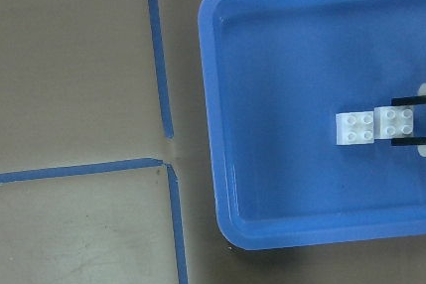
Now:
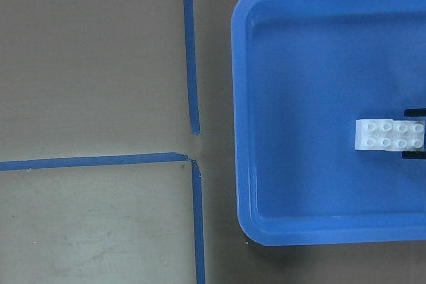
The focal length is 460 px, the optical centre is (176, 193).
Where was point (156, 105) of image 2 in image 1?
[127, 110]
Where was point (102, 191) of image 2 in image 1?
[77, 201]
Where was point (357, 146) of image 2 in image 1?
[338, 141]
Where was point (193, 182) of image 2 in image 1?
[170, 187]
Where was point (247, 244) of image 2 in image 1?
[230, 249]
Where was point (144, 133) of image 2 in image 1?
[116, 140]
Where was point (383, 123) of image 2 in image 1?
[363, 116]
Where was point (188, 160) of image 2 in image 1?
[163, 165]
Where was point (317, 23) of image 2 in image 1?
[289, 14]
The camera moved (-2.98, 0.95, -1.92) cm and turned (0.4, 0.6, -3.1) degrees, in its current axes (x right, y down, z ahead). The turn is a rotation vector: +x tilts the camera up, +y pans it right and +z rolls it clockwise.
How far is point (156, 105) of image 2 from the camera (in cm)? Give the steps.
Match in image 1: (127, 110)
Lens distortion: small
Without the rotation = (127, 110) rotated by (-0.4, -0.6, 3.1) degrees = (127, 111)
Shift in x = 127 - 156 = -29 px
Pixels from centre = 127 - 176 = -49 px
Depth = (focal length * move right - pixels from centre * move ahead) / shift = (460 * (-2.98) - (-49) * (-1.92)) / (-29) = (-1370.8 - 94.08) / (-29) = -1464.88 / (-29) = 50.5 cm
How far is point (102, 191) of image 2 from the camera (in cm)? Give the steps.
Match in image 1: (77, 201)
Lens distortion: small
Without the rotation = (77, 201) rotated by (-0.4, -0.6, 3.1) degrees = (72, 199)
Shift in x = 72 - 102 = -30 px
Pixels from centre = 72 - 176 = -104 px
Depth = (focal length * move right - pixels from centre * move ahead) / shift = (460 * (-2.98) - (-104) * (-1.92)) / (-30) = (-1370.8 - 199.68) / (-30) = -1570.48 / (-30) = 52.3 cm
